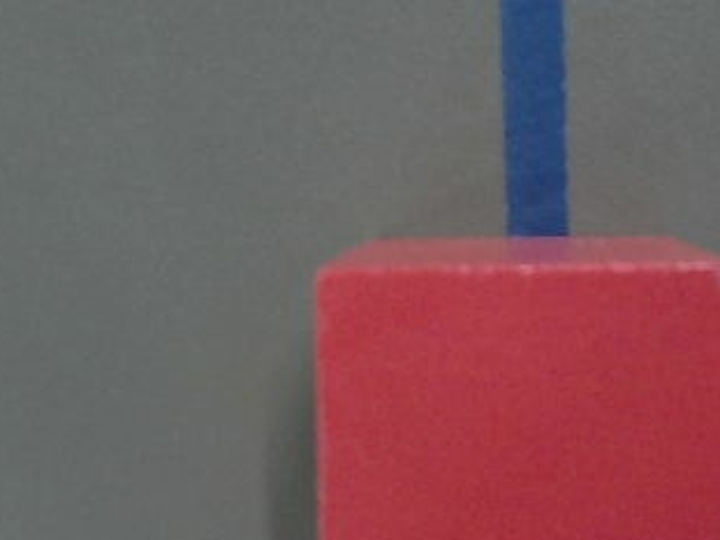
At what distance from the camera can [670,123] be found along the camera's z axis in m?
0.165

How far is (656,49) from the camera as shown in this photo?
0.164m

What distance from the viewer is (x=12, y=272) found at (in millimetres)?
183

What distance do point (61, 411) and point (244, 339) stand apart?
34mm

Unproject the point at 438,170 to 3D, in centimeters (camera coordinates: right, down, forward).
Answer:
(1.3, -1.6, 17.1)

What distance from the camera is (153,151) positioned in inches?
6.98

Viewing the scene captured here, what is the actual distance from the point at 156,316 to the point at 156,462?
0.081 feet

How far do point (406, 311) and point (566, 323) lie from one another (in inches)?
0.71

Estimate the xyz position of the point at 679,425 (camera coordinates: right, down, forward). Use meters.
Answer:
(0.036, 0.018, 0.118)

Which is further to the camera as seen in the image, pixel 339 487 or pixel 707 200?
pixel 707 200

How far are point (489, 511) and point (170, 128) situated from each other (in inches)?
3.44

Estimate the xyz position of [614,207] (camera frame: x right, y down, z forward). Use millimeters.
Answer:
(41, -10, 167)

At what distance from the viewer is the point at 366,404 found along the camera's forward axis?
0.400 ft

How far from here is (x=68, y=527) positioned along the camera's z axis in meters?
0.186

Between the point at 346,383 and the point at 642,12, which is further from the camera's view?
the point at 642,12

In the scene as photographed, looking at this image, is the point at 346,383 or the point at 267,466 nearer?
the point at 346,383

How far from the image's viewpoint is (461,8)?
16.8cm

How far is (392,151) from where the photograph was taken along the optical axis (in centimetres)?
17.2

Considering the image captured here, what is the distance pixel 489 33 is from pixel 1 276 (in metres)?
0.089

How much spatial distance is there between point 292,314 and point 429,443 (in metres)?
0.060

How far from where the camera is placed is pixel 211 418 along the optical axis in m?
0.181
